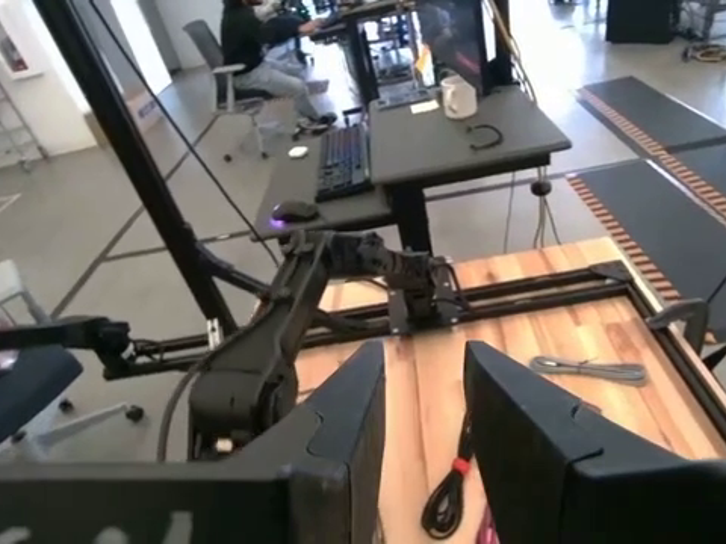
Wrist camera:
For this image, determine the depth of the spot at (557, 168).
304 cm
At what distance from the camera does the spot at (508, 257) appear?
102 cm
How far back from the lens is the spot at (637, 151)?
300 cm
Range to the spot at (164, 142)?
515 cm
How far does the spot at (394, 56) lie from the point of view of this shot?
426 cm
